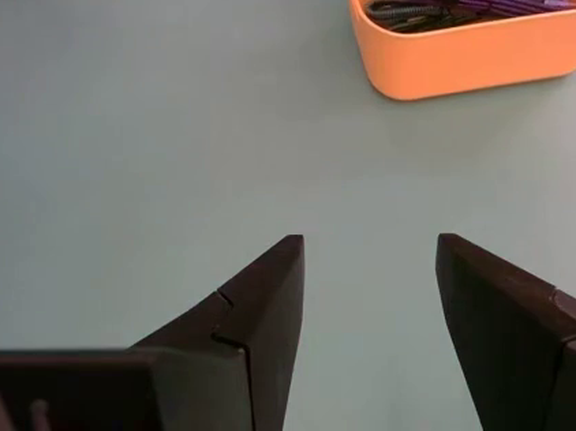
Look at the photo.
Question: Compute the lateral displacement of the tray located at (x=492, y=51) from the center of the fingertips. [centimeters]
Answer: 9.7 centimeters right.

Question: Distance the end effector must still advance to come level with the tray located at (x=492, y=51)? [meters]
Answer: 0.227 meters or so.

